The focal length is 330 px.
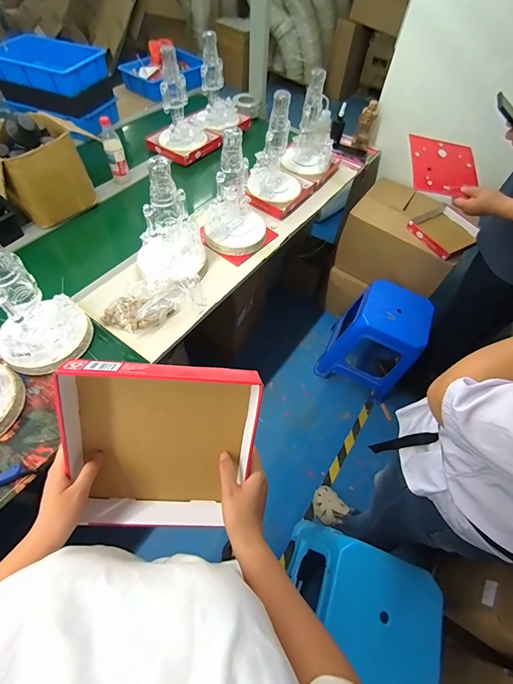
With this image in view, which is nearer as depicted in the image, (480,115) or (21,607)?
(21,607)

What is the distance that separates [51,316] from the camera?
82.5 cm

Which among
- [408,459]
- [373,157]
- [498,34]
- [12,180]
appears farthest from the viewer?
[373,157]

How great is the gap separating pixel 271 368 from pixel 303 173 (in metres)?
0.999

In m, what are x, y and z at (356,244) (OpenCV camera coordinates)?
(0.467, -0.455, 1.513)

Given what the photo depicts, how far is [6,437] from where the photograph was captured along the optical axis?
0.727 metres

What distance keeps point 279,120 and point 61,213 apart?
79.0 cm

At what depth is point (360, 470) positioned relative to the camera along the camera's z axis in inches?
57.92

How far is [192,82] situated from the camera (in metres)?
1.672

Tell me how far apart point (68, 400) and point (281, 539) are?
1.159 metres

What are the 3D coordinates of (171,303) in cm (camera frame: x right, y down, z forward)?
(-22.8, -10.3, 87.0)

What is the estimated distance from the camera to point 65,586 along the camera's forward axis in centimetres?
27.9

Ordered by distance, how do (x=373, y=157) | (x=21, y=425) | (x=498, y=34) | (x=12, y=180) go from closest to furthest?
(x=21, y=425), (x=12, y=180), (x=498, y=34), (x=373, y=157)

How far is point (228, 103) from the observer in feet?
4.808

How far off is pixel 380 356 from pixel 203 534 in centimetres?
147.9

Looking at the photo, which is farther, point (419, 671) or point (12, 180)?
point (12, 180)

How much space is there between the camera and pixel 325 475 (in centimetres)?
143.9

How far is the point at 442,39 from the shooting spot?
1.221 m

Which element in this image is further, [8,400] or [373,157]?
[373,157]

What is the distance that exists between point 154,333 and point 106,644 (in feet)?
2.407

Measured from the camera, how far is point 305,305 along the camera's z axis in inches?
74.43

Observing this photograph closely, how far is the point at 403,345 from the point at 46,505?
1.309m

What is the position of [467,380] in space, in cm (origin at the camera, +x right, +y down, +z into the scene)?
(27.1, 5.0, 41.7)
